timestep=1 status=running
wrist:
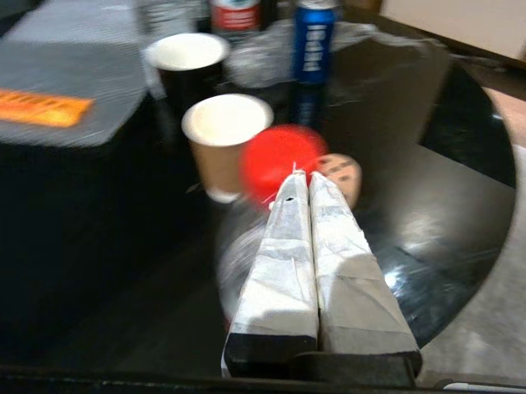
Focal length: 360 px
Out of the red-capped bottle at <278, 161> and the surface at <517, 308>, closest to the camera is the red-capped bottle at <278, 161>.
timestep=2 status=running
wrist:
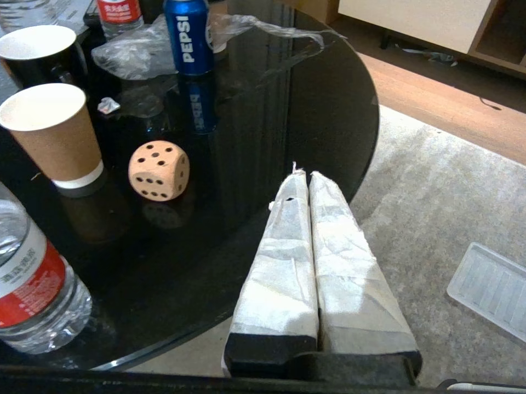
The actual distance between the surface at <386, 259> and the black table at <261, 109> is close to 53 cm.
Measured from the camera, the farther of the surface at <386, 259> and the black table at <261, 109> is the surface at <386, 259>.
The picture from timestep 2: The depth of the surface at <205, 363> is 69 cm.
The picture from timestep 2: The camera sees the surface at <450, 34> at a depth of 134 cm.
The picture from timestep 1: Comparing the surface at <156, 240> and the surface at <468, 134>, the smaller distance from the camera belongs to the surface at <156, 240>.
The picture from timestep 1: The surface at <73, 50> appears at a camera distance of 62 cm.
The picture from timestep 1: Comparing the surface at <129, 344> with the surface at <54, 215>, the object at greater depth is the surface at <54, 215>.
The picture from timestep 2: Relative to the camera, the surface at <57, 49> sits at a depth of 44 cm.
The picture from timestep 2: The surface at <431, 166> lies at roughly 106 cm from the camera.
